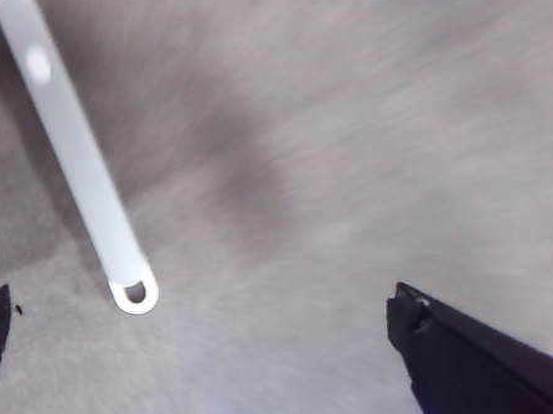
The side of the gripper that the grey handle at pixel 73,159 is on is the left.
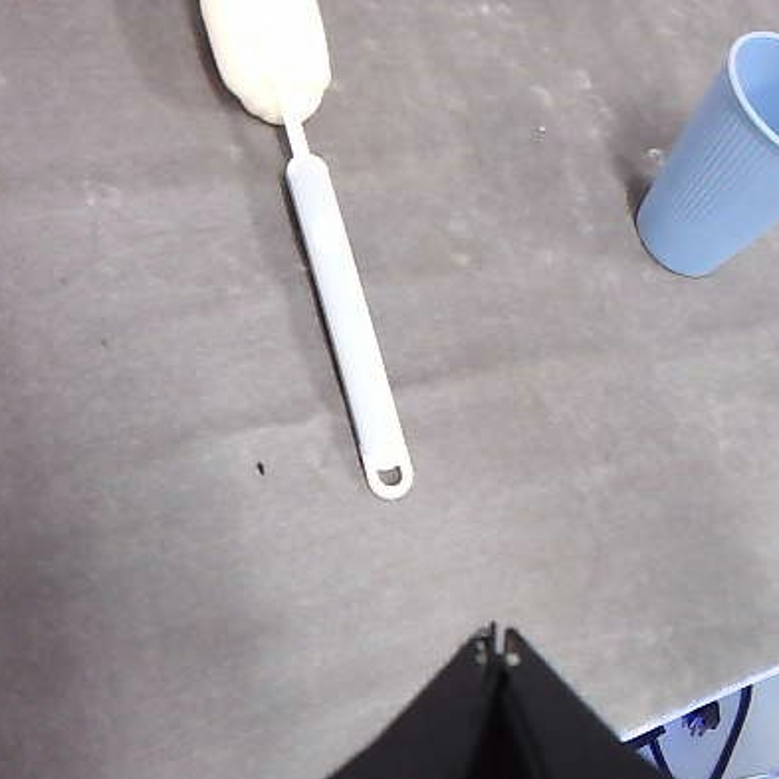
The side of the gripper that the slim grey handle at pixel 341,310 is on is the left.
